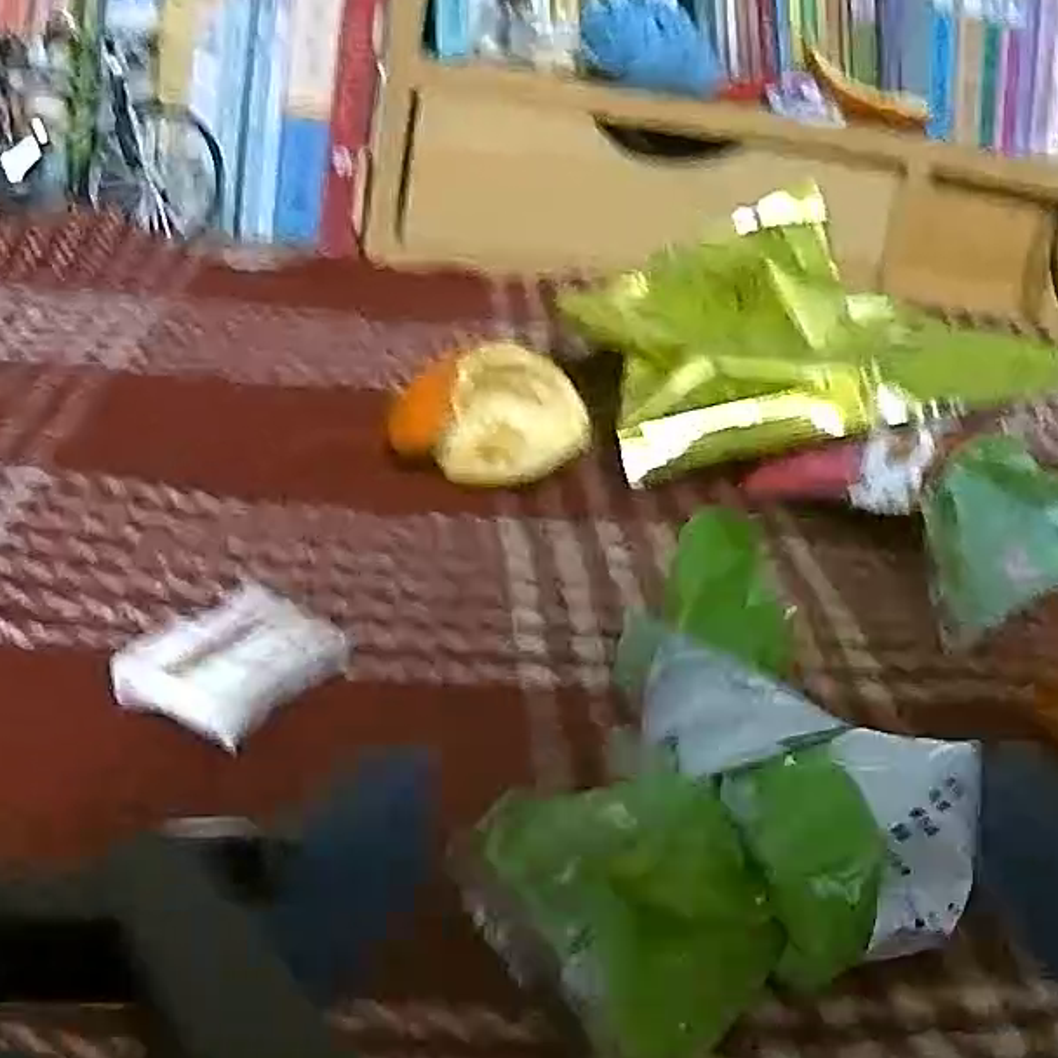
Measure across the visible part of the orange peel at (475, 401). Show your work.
Actual size ≈ 4.0 cm
Opposite edges: (451, 352), (518, 486)
Size in the image = √((518 - 451)² + (486 - 352)²) = 150 px
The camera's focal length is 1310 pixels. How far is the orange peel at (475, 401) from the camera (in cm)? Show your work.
Distance = focal length × actual size / size in the image = 1310 × 4.0 / 150 = 34.9 cm
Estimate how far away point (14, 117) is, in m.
0.507
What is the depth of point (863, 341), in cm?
40.1
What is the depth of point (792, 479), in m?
0.364
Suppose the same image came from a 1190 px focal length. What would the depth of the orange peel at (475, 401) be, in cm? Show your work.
Distance = focal length × actual size / size in the image = 1190 × 4.0 / 150 = 31.7 cm
